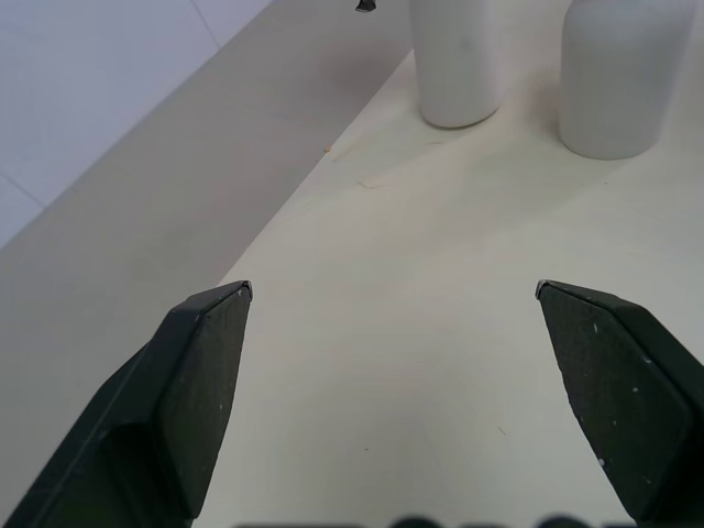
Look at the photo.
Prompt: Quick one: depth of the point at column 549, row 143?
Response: 0.37 m

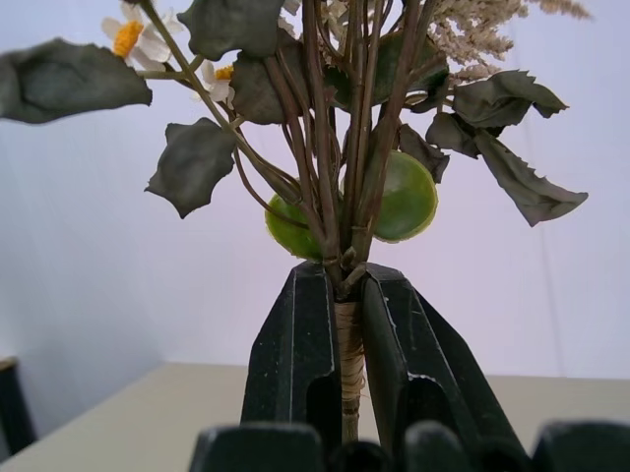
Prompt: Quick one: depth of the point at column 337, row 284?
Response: 0.09 m

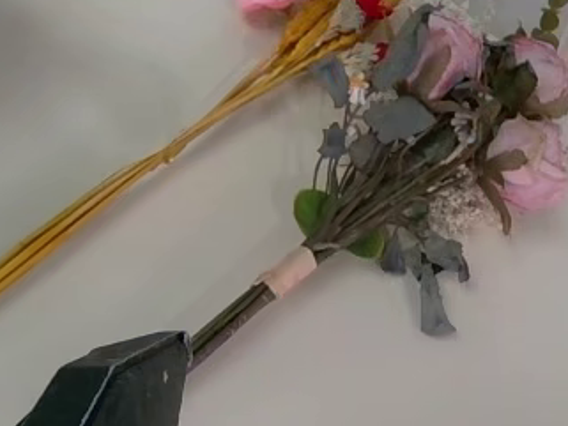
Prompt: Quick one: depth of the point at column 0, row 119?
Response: 0.32 m

